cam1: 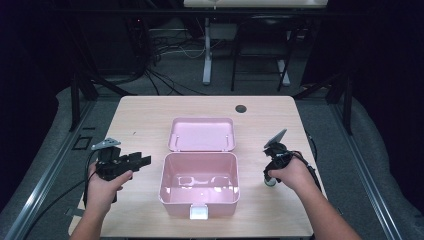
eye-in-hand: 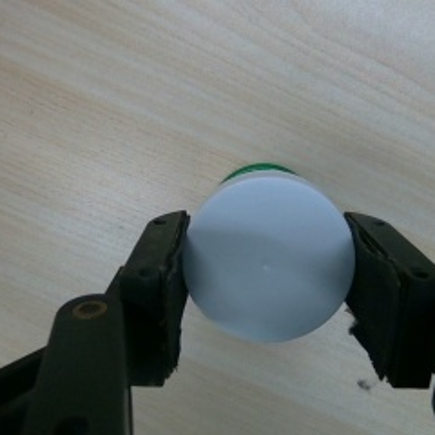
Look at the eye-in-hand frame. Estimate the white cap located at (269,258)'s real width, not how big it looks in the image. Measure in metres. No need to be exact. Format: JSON {"answer_m": 0.04}
